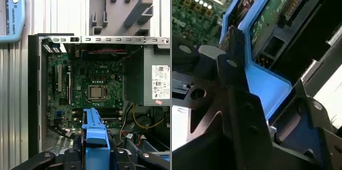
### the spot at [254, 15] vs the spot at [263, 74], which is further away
The spot at [254, 15] is further away.

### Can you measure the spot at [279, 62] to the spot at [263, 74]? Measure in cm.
Best guess: 1.3 cm.

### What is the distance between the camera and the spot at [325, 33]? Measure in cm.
Maybe 12.9 cm.

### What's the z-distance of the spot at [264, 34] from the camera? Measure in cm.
I'd estimate 13.7 cm.

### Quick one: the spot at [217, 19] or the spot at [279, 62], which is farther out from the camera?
That would be the spot at [217, 19].

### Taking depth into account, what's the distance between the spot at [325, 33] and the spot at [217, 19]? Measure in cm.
They're about 34.3 cm apart.

